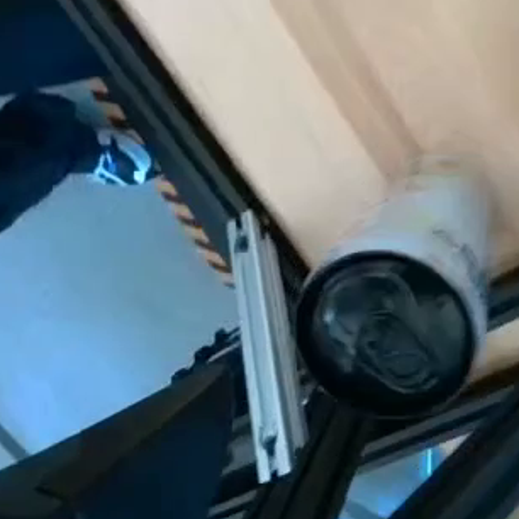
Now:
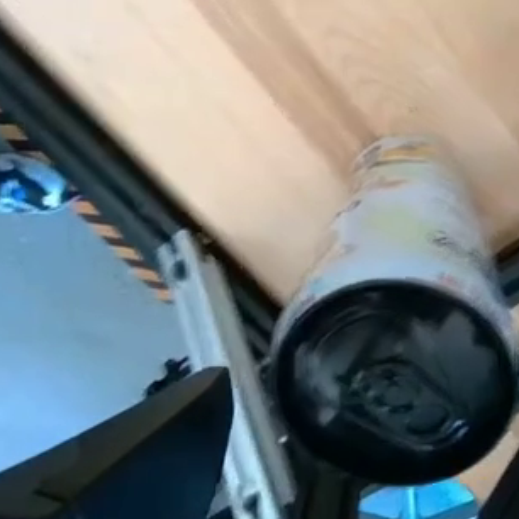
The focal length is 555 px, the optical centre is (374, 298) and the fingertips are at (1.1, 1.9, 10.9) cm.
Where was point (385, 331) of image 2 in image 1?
[384, 291]
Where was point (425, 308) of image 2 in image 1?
[415, 278]
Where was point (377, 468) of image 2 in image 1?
[365, 401]
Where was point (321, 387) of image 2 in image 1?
[330, 327]
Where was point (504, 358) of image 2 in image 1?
[469, 327]
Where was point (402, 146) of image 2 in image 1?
[439, 162]
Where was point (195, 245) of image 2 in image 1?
[258, 224]
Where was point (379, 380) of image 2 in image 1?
[374, 329]
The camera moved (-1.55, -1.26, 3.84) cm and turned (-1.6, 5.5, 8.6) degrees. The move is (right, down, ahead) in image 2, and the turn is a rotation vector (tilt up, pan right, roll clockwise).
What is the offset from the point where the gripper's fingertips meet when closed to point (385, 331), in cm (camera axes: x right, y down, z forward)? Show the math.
Match in image 1: (384, 291)
Lens distortion: small
Without the rotation = (384, 291) rotated by (1.6, -5.5, -8.6) degrees = (328, 278)
Parallax in x = 328 − 385 = -57 px
Pixels from centre = 328 − 374 = -46 px
Depth = (focal length × move right − pixels from centre × move ahead) ÷ parallax = (555 × (-1.55) − (-46) × 3.84) ÷ (-57) = (-860.25 − (-176.64)) ÷ (-57) = -683.61 ÷ (-57) = 12.0 cm
Right of the camera = (x − centre x) × depth ÷ focal length = (385 − 374) × 12.0 ÷ 555 = 0.2 cm
Down from the camera = (y − centre y) × depth ÷ focal length = (331 − 298) × 12.0 ÷ 555 = 0.7 cm
Offset = (right, down, depth) − fingertips = (0.2, 0.7, 12.0) − (1.1, 1.9, 10.9) = (-0.9, -1.2, 1.1) cm
If I closed now, would that point be between the fingertips? maybe
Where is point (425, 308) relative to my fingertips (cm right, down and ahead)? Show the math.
Match in image 1: (415, 278)
Lens distortion: small
Without the rotation = (415, 278) rotated by (1.6, -5.5, -8.6) degrees = (357, 261)
Parallax in x = 357 − 425 = -68 px
Pixels from centre = 357 − 374 = -17 px
Depth = (focal length × move right − pixels from centre × move ahead) ÷ parallax = (555 × (-1.55) − (-17) × 3.84) ÷ (-68) = (-860.25 − (-65.28)) ÷ (-68) = -794.97 ÷ (-68) = 11.7 cm
Right of the camera = (x − centre x) × depth ÷ focal length = (425 − 374) × 11.7 ÷ 555 = 1.1 cm
Down from the camera = (y − centre y) × depth ÷ focal length = (308 − 298) × 11.7 ÷ 555 = 0.2 cm
Offset = (right, down, depth) − fingertips = (1.1, 0.2, 11.7) − (1.1, 1.9, 10.9) = (0.0, -1.7, 0.8) cm
If I closed now, would that point be between the fingertips? maybe
